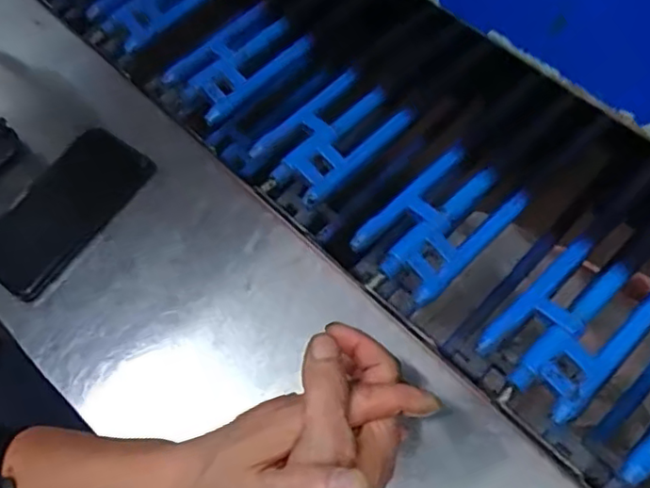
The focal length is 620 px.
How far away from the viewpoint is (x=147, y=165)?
0.550 meters

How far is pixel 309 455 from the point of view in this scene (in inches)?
12.22

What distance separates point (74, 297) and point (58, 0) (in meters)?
0.568

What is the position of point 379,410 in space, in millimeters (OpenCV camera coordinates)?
(29, 89, 335)

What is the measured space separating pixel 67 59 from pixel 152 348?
0.334 metres

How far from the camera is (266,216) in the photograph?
53.4 cm

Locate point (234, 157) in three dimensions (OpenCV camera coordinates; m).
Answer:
(-0.121, -0.115, 0.830)

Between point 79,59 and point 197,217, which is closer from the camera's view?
point 197,217

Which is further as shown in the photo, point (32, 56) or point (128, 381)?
point (32, 56)

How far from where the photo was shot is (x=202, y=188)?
1.824 feet

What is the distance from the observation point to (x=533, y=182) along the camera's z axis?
0.586 m

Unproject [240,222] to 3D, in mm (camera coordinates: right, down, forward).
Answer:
(-73, -18, 536)

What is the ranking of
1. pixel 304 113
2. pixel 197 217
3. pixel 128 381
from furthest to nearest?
pixel 304 113 > pixel 197 217 > pixel 128 381

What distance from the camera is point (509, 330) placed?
522 millimetres

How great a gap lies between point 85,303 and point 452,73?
40.5cm

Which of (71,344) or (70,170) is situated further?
(70,170)

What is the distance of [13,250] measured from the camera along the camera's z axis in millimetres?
535

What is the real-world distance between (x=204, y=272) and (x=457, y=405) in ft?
0.744

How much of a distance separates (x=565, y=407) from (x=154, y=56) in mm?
583

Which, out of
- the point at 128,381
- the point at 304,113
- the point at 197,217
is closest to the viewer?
the point at 128,381

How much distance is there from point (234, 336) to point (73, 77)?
1.133ft

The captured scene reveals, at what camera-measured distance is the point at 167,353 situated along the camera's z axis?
487 mm

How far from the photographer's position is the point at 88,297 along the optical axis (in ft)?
1.691
